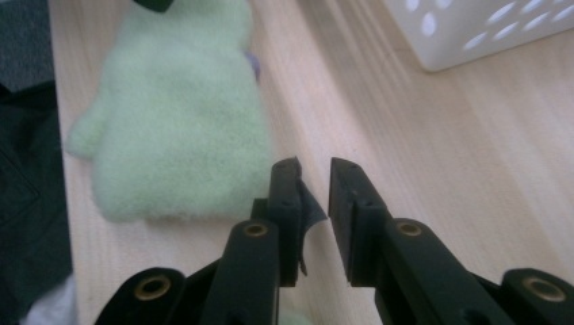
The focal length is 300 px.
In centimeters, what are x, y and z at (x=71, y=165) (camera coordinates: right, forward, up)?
(-9.8, 13.3, -0.2)

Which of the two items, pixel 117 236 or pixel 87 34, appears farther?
pixel 87 34

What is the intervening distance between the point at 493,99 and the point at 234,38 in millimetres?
127

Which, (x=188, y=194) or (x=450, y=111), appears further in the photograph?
(x=450, y=111)

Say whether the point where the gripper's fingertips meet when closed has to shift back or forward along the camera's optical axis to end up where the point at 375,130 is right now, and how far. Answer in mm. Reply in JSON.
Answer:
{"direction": "forward", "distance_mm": 24}

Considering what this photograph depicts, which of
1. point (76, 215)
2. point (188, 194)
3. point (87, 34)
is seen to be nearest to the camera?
point (188, 194)

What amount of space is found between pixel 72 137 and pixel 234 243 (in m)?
0.101

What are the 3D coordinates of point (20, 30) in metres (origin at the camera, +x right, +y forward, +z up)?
(-0.840, 0.928, 0.418)

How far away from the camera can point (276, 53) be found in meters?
0.150

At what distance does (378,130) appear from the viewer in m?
0.136

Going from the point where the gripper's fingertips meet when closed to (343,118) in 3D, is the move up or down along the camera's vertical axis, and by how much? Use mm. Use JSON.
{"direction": "up", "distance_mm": 27}

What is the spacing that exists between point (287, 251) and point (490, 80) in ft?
0.455

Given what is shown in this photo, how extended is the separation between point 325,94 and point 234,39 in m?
0.049

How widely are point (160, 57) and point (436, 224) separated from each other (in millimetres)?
133

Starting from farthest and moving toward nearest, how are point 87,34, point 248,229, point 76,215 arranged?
point 87,34 > point 76,215 > point 248,229

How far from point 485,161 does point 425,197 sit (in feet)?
0.109

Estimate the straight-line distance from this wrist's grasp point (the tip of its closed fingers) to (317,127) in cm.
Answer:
3.4

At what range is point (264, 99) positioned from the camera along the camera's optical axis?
0.142m

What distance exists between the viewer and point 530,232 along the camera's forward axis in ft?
0.400

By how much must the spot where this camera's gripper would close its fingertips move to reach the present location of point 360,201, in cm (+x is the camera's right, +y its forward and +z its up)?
(1.0, -3.9, -0.3)

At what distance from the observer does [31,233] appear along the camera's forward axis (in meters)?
0.215

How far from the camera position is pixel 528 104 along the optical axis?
140 millimetres

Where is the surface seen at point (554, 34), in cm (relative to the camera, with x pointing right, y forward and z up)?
(13.9, 15.2, 6.6)

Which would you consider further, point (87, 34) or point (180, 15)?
point (87, 34)

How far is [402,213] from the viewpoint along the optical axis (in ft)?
0.409

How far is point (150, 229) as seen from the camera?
124 millimetres

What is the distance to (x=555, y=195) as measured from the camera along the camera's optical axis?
0.126 meters
